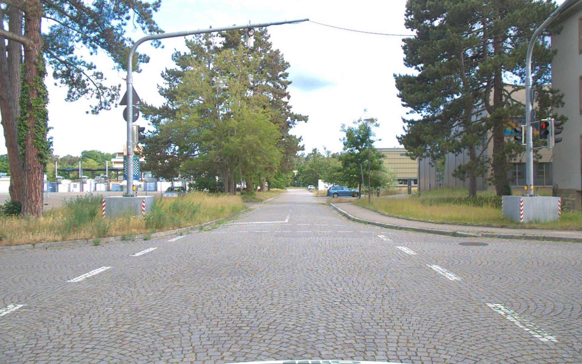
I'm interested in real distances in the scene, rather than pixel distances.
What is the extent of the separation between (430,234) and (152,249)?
28.2 ft

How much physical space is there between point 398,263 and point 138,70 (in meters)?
15.7

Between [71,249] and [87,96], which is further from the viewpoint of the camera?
[87,96]

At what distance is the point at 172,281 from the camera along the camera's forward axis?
763cm

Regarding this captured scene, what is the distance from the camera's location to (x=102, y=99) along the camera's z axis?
23.2 meters

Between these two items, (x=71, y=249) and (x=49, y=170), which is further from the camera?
(x=49, y=170)

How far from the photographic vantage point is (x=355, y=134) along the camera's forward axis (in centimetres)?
4265

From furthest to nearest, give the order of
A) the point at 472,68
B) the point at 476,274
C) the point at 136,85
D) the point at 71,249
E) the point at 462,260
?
the point at 472,68 > the point at 136,85 > the point at 71,249 > the point at 462,260 > the point at 476,274

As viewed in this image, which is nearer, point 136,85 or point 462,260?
point 462,260

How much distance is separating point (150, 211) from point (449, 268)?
1131 centimetres

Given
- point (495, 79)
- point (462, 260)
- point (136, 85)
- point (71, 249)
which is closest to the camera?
point (462, 260)

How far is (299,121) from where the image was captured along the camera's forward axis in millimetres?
59062

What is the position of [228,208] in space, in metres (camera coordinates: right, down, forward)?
(-3.85, 1.60, 28.17)

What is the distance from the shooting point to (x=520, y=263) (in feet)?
30.1

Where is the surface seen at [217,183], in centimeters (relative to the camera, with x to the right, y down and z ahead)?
(-778, 41, 4841)

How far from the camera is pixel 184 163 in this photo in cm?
5213

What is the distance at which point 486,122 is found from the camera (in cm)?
2894

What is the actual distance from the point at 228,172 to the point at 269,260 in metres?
39.5

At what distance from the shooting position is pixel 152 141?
5273 centimetres

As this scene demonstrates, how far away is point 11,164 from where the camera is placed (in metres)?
17.4

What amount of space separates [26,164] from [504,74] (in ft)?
81.9

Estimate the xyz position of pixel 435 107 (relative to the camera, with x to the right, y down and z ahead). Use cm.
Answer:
(874, -427, 3060)

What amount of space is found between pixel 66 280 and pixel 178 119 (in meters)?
46.0
